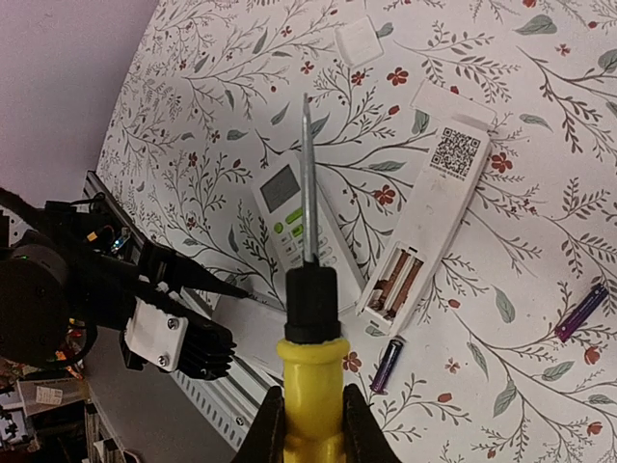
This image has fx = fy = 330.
In this image, the depth of the spot at pixel x=320, y=449 is roughly 2.7 in.
The spot at pixel x=523, y=448 has a depth from the camera of 6.4 in.
The real-world distance between the spot at pixel x=523, y=448 and the spot at pixel x=559, y=213 is approximately 6.5 in.
A string stretched from the spot at pixel x=120, y=130 to the spot at pixel x=416, y=345 would measure 23.2 in.
Comparing how far the spot at pixel x=114, y=109 and the spot at pixel x=100, y=218 are from the camera, the nearer is the spot at pixel x=100, y=218.
